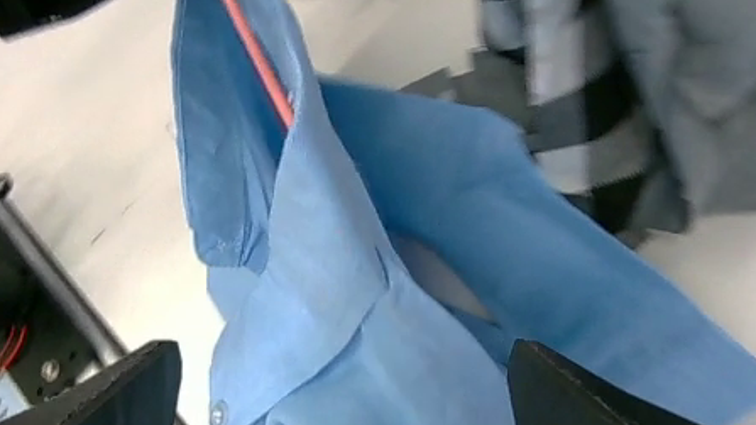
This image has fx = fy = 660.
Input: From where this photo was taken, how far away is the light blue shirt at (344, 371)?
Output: around 8.1 inches
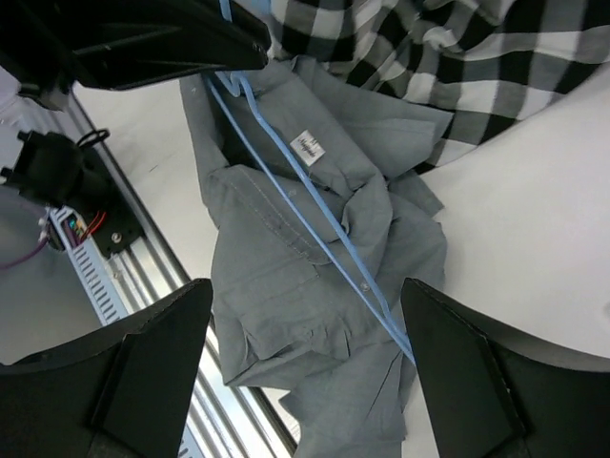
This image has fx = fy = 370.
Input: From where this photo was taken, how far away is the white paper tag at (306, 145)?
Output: around 16.4 inches
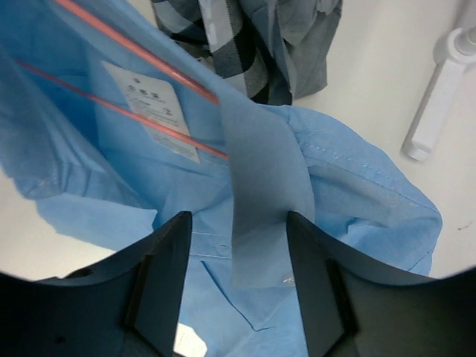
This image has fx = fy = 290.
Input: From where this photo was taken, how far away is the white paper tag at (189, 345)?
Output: around 14.2 inches
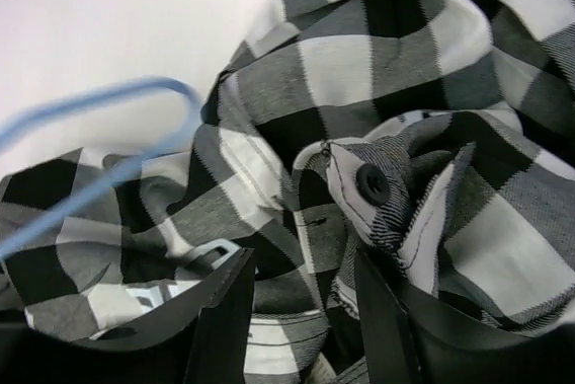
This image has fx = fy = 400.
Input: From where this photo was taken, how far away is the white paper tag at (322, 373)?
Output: around 8.9 inches
